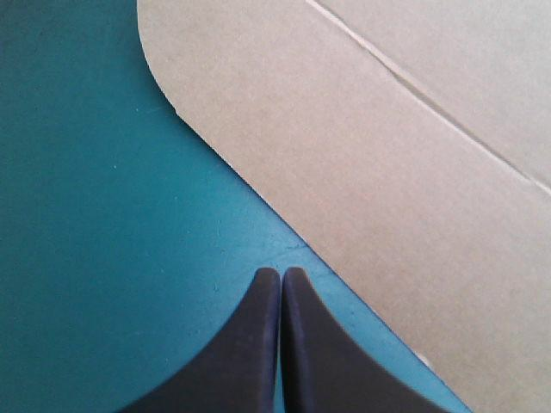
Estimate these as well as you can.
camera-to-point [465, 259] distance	221 millimeters
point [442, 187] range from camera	233 millimeters
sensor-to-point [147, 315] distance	232 millimeters
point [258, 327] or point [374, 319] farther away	point [374, 319]
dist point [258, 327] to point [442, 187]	177 millimeters
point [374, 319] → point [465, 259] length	57 millimeters
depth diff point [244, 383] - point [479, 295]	-149 millimeters
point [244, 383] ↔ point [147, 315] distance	182 millimeters
